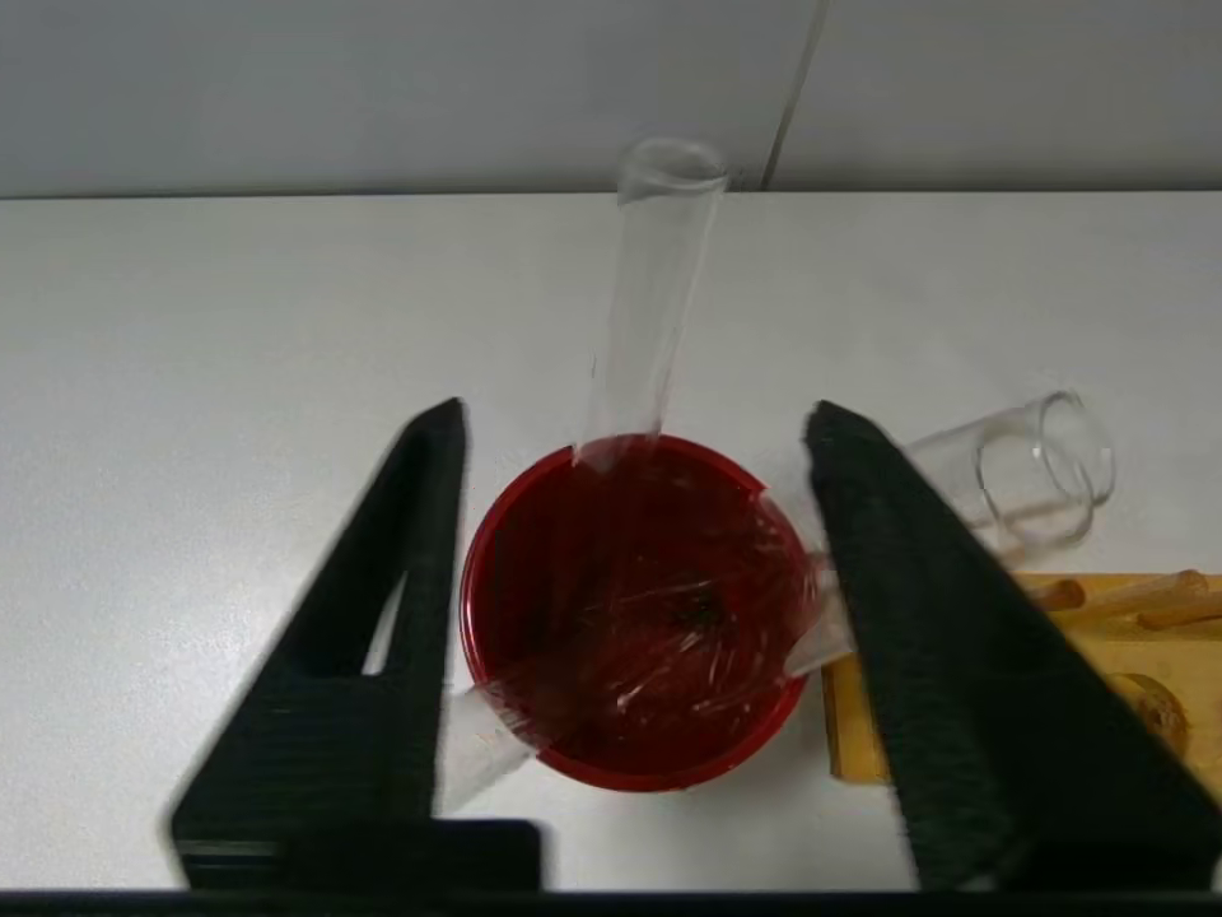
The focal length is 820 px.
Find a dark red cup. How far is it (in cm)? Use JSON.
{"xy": [635, 568], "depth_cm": 22.8}
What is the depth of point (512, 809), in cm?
25.9
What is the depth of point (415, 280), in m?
0.32
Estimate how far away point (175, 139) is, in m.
0.31
